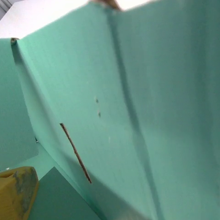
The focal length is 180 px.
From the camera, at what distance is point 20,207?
0.09 m

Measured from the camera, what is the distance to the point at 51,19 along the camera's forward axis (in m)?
0.50

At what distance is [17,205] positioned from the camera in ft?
0.28

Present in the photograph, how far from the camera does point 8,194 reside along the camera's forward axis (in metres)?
0.08

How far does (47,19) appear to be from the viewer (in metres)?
0.52

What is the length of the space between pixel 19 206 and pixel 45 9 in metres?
0.60

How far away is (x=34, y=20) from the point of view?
0.55 m

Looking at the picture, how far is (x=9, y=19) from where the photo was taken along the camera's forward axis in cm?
62.9

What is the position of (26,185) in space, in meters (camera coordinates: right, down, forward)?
(-0.040, 0.037, 0.091)

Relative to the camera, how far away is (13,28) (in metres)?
0.58

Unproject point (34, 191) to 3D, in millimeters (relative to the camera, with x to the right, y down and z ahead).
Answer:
(-40, 43, 98)

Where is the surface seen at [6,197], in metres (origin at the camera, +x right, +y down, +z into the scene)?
(-0.042, 0.036, 0.077)

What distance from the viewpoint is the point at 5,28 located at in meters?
0.60
